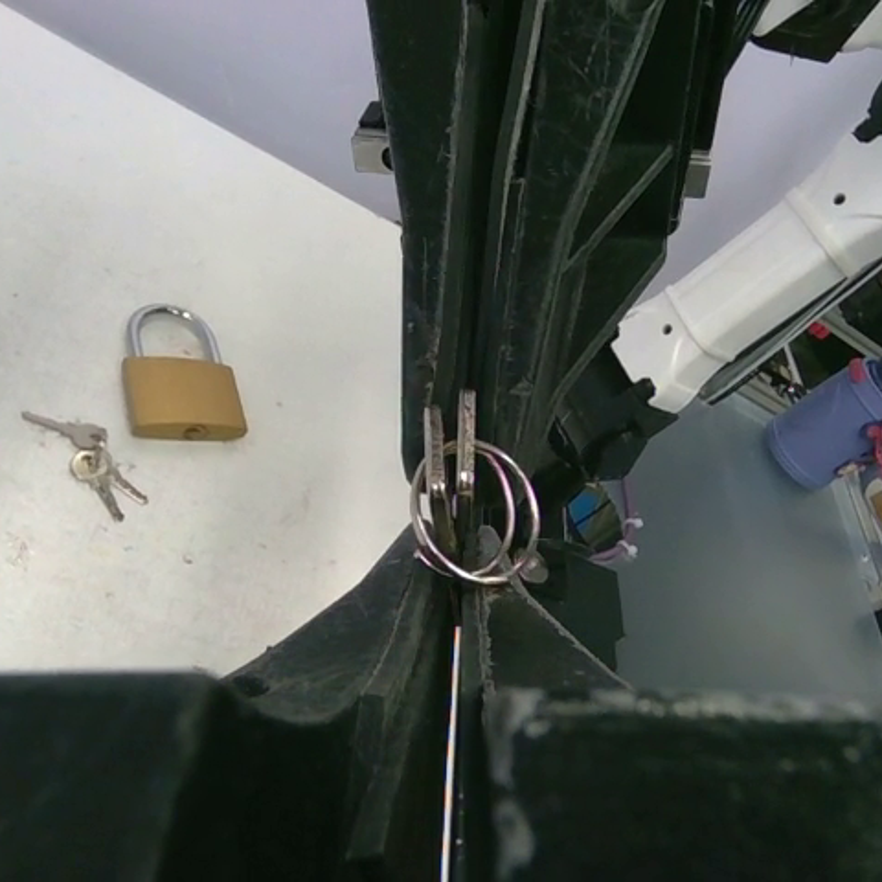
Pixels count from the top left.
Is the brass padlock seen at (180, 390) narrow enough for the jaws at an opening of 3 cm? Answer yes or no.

No

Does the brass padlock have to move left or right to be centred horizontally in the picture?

Right

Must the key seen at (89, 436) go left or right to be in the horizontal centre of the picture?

Right

